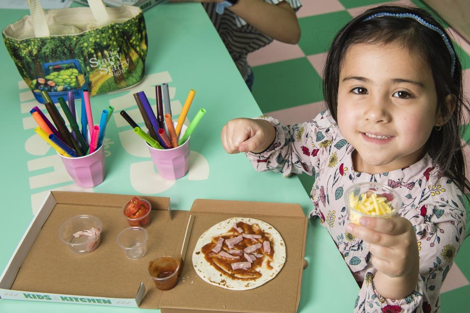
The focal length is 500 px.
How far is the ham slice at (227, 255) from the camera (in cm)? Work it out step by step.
Edges: (219, 252), (239, 259)
Real size parallel to the image plane ≈ 4.3 cm
Size in pixels = √((239 − 219)² + (259 − 252)²) = 21 px
Distance from the camera = focal length × real size ÷ size in pixels = 500 × 4.3 ÷ 21 = 102.4 cm
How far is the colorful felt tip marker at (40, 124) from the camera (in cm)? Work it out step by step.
Edges: (33, 112), (49, 134)
Real size parallel to the image plane ≈ 6.2 cm
Size in pixels = √((49 − 33)² + (134 − 112)²) = 27 px
Distance from the camera = focal length × real size ÷ size in pixels = 500 × 6.2 ÷ 27 = 114.8 cm
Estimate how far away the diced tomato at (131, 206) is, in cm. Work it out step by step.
Edges: (139, 199), (125, 215)
Real size parallel to the image plane ≈ 4.9 cm
Size in pixels = √((139 − 125)² + (215 − 199)²) = 21 px
Distance from the camera = focal length × real size ÷ size in pixels = 500 × 4.9 ÷ 21 = 116.7 cm
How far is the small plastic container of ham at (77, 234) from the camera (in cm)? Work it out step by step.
Edges: (58, 234), (101, 234)
Real size parallel to the image plane ≈ 9.0 cm
Size in pixels = 101 − 58 = 43 px
Distance from the camera = focal length × real size ÷ size in pixels = 500 × 9.0 ÷ 43 = 104.7 cm
